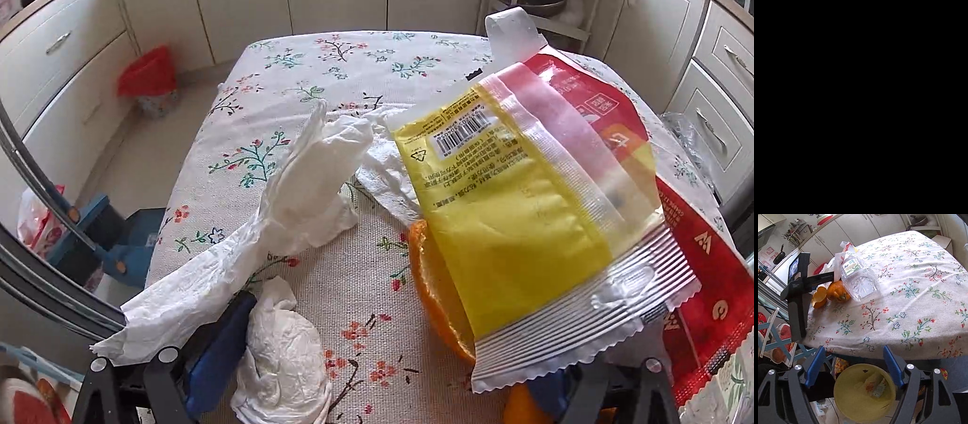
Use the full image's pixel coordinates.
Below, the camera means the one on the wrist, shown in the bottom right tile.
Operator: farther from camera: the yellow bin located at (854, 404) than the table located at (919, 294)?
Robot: Yes.
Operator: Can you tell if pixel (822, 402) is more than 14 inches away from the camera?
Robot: Yes.
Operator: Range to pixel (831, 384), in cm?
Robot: Somewhere near 39.6 centimeters.
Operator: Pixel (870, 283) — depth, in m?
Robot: Its depth is about 0.176 meters.
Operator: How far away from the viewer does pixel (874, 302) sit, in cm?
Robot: I'd estimate 17.4 centimeters.
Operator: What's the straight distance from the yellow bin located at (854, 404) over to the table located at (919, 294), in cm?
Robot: It's about 43.3 centimeters.
